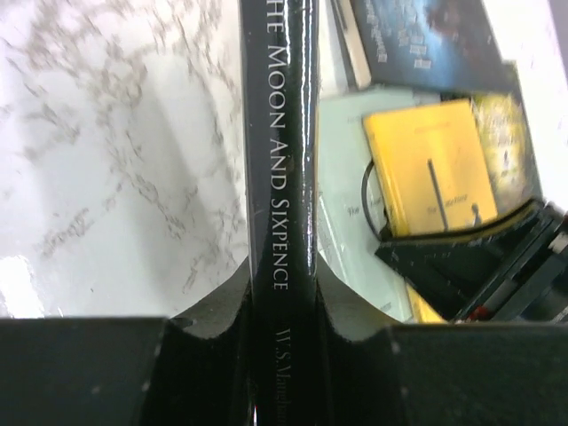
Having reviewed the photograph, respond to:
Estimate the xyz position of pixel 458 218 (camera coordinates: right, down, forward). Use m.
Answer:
(0.171, 0.005, 0.348)

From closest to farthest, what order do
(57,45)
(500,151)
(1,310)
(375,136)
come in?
(1,310)
(57,45)
(375,136)
(500,151)

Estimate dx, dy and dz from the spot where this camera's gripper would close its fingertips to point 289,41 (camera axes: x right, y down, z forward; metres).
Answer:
(0.002, -0.055, -0.077)

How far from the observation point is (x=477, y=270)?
0.24 meters

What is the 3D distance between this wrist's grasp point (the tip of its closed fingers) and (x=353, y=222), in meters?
0.17

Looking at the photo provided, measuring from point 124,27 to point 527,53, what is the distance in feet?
1.78

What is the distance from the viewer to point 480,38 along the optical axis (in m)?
0.40

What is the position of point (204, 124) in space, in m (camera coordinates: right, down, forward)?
(-0.067, -0.071, 0.274)

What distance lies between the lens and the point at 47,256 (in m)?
0.22

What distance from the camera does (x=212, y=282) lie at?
0.27 metres

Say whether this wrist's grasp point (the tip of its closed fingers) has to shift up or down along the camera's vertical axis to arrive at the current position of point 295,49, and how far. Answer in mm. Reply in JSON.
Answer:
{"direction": "up", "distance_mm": 53}

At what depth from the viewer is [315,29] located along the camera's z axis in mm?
74

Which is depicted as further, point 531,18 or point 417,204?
point 531,18

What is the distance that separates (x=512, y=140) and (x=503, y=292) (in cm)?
29.2

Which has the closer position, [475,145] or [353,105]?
[353,105]

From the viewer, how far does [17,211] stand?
0.21 metres

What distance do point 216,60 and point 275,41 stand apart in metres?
0.24

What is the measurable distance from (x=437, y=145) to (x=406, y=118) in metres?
0.05

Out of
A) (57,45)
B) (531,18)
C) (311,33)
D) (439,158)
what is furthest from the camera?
(531,18)

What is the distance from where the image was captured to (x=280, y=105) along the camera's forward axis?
0.08 metres

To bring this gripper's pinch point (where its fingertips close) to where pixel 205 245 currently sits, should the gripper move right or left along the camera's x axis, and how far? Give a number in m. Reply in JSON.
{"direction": "left", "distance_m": 0.062}

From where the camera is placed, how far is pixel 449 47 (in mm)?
366

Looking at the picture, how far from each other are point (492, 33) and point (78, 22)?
435 millimetres

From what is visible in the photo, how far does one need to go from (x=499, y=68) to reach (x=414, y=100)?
0.14 meters

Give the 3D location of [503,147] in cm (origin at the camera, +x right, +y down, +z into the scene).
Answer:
(26.7, -8.3, 42.9)

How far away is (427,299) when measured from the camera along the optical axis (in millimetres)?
267
